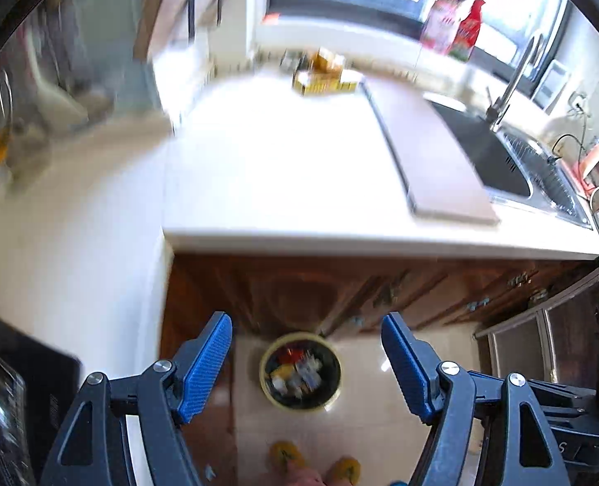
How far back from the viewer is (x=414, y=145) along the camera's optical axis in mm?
357

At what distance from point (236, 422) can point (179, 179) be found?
2.772ft

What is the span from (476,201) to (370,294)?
0.800 ft

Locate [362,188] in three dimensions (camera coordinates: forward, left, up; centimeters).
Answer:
(29.9, -7.6, 6.7)

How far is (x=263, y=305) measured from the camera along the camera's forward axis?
52.6 centimetres

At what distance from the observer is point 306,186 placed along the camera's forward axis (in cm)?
29.2

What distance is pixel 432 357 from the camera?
3.03 inches

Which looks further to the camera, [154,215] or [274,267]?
[274,267]

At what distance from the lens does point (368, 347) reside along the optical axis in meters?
0.915

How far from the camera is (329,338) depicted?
823 mm

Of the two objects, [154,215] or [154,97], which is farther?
[154,97]

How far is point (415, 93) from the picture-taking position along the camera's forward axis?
1.615 feet

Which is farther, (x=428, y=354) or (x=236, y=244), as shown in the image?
(x=236, y=244)

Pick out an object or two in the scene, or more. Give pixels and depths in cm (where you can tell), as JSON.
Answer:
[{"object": "white countertop", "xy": [287, 170], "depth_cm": 30.5}, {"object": "brown cutting board", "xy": [432, 149], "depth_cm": 35.9}, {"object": "round yellow-rimmed trash bin", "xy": [332, 396], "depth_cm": 62.0}, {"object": "steel sink", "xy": [522, 165]}]

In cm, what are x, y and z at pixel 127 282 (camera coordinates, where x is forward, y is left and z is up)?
(21.3, 17.5, -3.9)

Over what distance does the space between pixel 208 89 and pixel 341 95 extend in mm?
266

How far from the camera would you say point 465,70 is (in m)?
0.516

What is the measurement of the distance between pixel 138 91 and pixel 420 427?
130.6 cm
